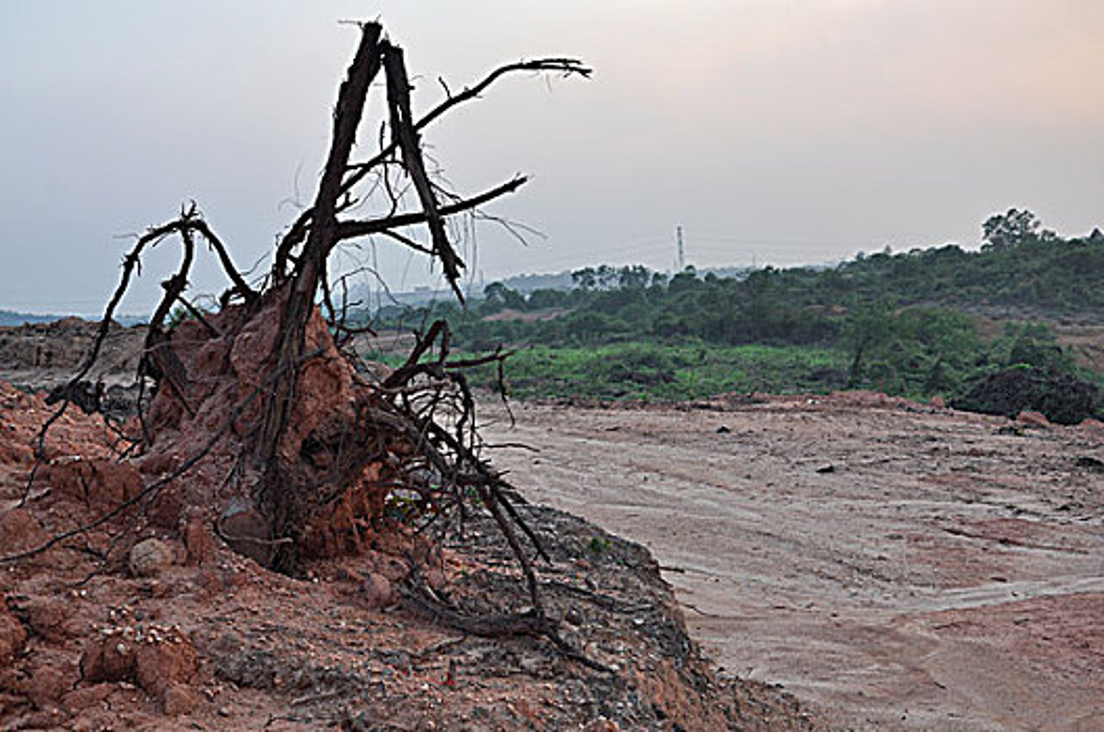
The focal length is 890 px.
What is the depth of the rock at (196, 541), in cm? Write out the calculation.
Endpoints: (196, 517), (196, 565)
Real span ≈ 15.7 cm
Apparent span = 565 − 517 = 48 px
Distance = focal length × real span ÷ apparent span = 890 × 15.7 ÷ 48 = 291.1 cm
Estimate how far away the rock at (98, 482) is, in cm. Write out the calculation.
Endpoints: (40, 478), (144, 484)
Real span ≈ 35.6 cm
Apparent span = √((144 − 40)² + (484 − 478)²) = 104 px
Distance = focal length × real span ÷ apparent span = 890 × 35.6 ÷ 104 = 304.7 cm
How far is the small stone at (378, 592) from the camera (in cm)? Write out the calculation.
Endpoints: (378, 573), (378, 607)
Real span ≈ 12.3 cm
Apparent span = 607 − 573 = 34 px
Distance = focal length × real span ÷ apparent span = 890 × 12.3 ÷ 34 = 322.0 cm
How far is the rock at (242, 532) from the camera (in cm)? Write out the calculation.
Endpoints: (225, 504), (269, 564)
Real span ≈ 25.9 cm
Apparent span = √((269 − 225)² + (564 − 504)²) = 74 px
Distance = focal length × real span ÷ apparent span = 890 × 25.9 ÷ 74 = 311.5 cm
